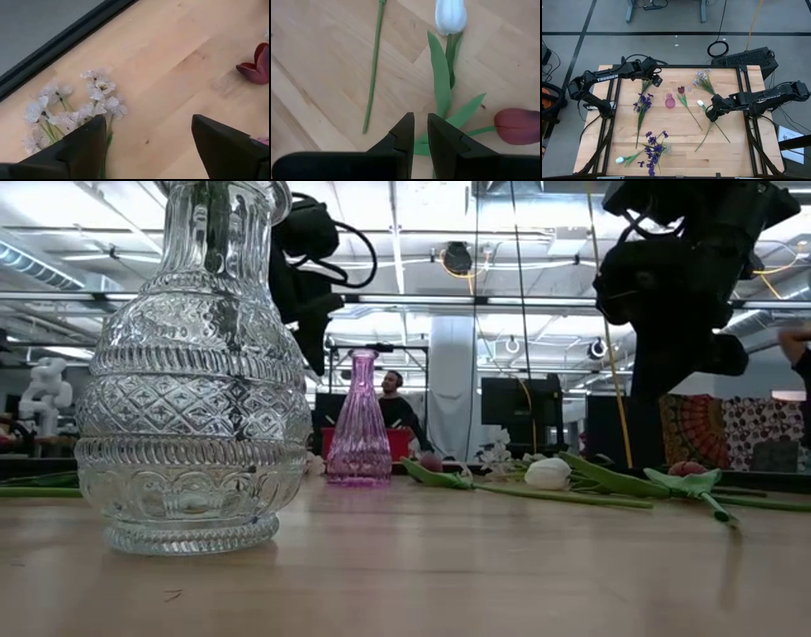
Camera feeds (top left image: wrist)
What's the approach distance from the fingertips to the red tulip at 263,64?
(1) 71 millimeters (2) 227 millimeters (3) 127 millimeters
(3) 127 millimeters
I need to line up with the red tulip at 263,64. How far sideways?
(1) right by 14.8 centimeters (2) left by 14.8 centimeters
(1) right by 14.8 centimeters
